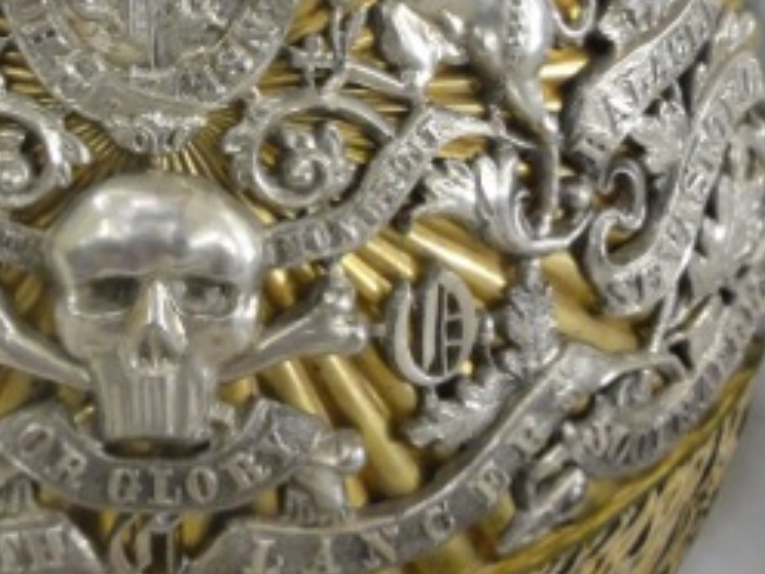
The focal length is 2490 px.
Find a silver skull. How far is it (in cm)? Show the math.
Pixel: (155, 300)
Opposite edges: (155, 445), (158, 171)
Size in pixels = √((158 − 155)² + (445 − 171)²) = 274 px
Physical size ≈ 2.8 cm
Distance = focal length × physical size ÷ size in pixels = 2490 × 2.8 ÷ 274 = 25.4 cm
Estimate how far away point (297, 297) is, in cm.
25.6
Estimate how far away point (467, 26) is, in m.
0.252
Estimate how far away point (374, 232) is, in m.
0.256
